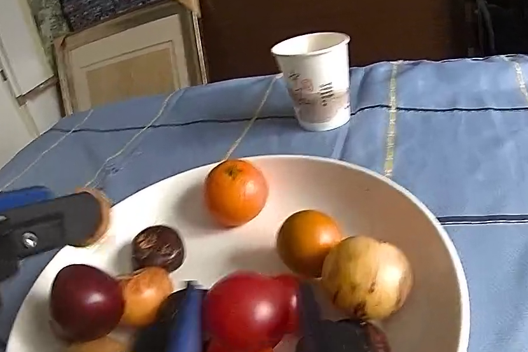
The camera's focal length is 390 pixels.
**Check which of the paper cup at x=313, y=63 and the dark brown fruit at x=158, y=244 is farther from the camera.
Options: the paper cup | the dark brown fruit**
the paper cup

**From this photo, how wide is the paper cup at x=313, y=63?
Options: 0.033 meters | 0.061 meters | 0.018 meters**
0.061 meters

